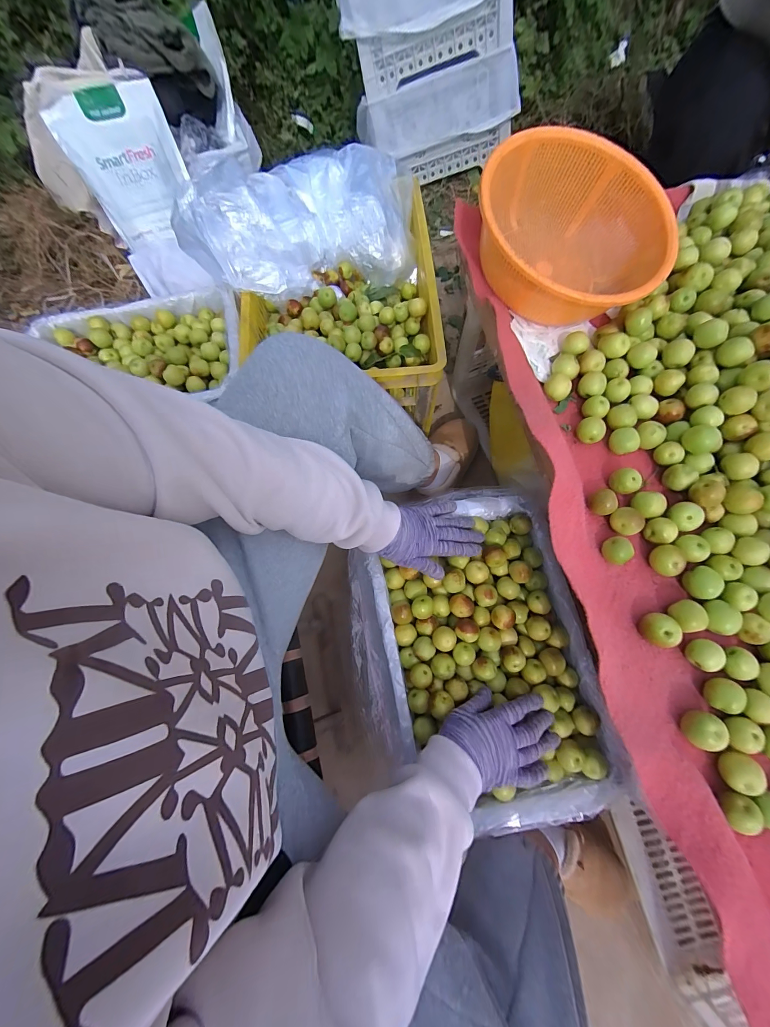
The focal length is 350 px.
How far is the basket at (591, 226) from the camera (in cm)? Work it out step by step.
Endpoints: (569, 126), (569, 325)
Physical size ~ 27.6 cm
Apparent size = 325 - 126 = 199 px
Depth = focal length * physical size / apparent size = 350 * 27.6 / 199 = 48.5 cm
